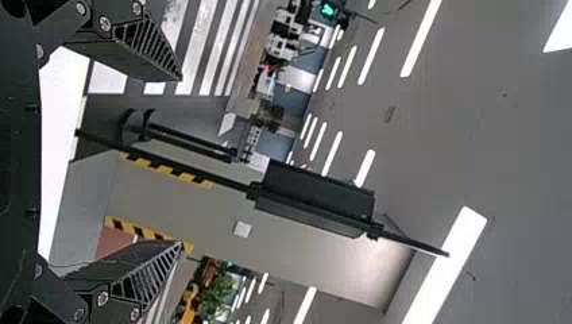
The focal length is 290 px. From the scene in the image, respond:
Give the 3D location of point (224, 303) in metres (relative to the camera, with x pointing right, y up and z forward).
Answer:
(-2.043, -4.701, 9.575)

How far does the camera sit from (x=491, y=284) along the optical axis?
177.1cm

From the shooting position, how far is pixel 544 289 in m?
1.484

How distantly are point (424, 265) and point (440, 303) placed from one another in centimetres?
35.7

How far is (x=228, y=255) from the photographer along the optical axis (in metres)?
2.545

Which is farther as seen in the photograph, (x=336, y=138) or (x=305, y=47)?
(x=305, y=47)

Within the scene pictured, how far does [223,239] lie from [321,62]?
930.8 cm

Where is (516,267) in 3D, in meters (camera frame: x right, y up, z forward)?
(1.319, -0.619, 1.665)

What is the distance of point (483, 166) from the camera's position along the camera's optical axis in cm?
215.8

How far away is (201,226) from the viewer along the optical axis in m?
2.486

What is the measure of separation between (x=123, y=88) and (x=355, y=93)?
5.270m

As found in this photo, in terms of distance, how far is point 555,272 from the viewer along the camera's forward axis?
1466mm

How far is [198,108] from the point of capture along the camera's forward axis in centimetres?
416.5

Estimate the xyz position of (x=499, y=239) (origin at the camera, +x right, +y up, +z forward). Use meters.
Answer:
(1.340, -0.498, 1.820)

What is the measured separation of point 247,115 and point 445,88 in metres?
4.668

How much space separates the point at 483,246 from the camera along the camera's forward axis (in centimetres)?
191.7

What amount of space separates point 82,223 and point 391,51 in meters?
4.999

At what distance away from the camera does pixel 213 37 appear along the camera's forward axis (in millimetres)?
3704

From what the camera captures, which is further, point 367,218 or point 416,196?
point 416,196

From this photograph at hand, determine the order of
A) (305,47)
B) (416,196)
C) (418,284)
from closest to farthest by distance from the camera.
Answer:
1. (418,284)
2. (416,196)
3. (305,47)

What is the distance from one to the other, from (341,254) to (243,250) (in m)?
0.864

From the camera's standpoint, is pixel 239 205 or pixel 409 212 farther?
pixel 409 212

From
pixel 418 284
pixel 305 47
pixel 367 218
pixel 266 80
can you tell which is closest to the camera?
pixel 367 218
